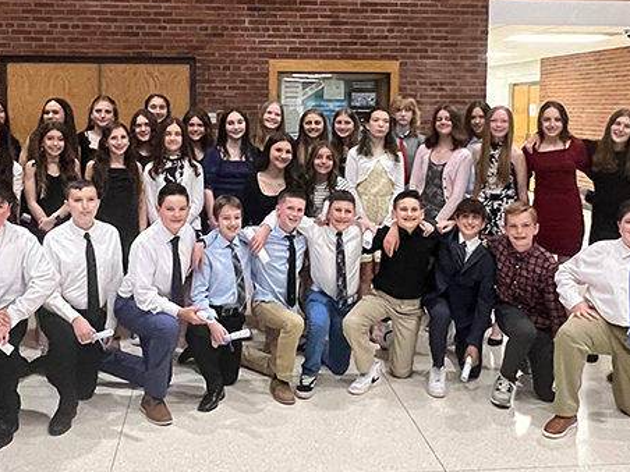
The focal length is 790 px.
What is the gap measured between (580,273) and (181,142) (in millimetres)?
2657

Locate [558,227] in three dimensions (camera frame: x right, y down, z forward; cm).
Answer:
(159, -5, 529)

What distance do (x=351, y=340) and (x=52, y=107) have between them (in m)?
2.70

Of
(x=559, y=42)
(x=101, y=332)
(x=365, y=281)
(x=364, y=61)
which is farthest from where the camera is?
(x=559, y=42)

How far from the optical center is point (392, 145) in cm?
566

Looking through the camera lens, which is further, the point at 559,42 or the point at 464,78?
the point at 559,42

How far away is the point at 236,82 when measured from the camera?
8.77 m

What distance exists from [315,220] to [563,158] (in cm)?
171

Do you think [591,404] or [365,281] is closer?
[591,404]

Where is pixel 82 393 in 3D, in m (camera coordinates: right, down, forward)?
(-1.29, 0.87, 4.31)

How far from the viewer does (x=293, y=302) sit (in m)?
4.70

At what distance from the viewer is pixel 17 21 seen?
8.25 meters

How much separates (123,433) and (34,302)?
795 millimetres

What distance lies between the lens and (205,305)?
4.44 metres

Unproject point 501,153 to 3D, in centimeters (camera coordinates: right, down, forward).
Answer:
(123, -55, 535)

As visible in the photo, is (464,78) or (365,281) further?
(464,78)

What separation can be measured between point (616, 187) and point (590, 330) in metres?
1.56

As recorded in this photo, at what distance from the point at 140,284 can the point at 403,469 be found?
169 cm

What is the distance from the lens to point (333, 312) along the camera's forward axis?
4832 mm

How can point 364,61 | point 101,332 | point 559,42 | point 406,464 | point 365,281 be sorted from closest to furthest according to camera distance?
point 406,464 < point 101,332 < point 365,281 < point 364,61 < point 559,42

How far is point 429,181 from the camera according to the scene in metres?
5.59

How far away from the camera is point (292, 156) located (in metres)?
5.21

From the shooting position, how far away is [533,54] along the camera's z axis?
14685 mm
